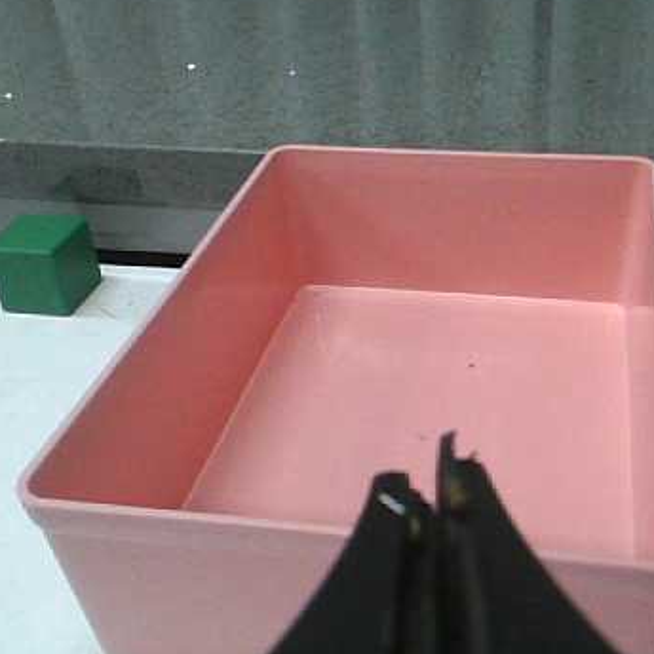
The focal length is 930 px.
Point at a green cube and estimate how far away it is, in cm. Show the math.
Pixel: (42, 259)
Edge pixels: (42, 215), (42, 312)
Span in the image = 312 - 215 = 97 px
Actual span ≈ 6.5 cm
Distance from the camera = focal length * actual span / span in the image = 930 * 6.5 / 97 = 62.3 cm
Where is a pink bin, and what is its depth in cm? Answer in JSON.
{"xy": [379, 301], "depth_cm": 61.4}
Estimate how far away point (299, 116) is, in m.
0.658
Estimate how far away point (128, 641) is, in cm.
37.3
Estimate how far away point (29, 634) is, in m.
0.408
